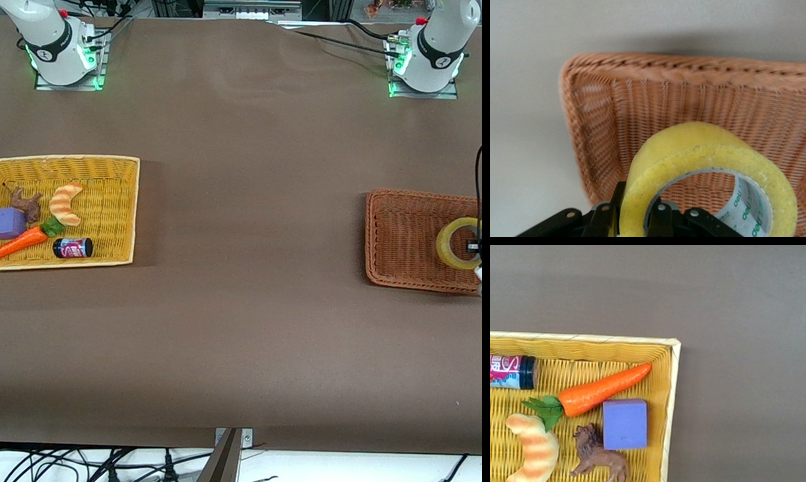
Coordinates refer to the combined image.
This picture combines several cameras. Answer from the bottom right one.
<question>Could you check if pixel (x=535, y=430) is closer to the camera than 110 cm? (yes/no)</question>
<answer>Yes</answer>
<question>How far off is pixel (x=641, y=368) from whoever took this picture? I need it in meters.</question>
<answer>It's about 0.536 m away.</answer>
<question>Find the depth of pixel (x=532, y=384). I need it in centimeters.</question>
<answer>Maybe 50.2 cm.</answer>
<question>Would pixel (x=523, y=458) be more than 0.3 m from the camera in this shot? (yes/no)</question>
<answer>Yes</answer>
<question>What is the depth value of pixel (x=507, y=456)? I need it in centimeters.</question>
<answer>It's about 54.3 cm away.</answer>
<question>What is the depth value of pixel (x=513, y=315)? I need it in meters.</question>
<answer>I'd estimate 0.531 m.</answer>
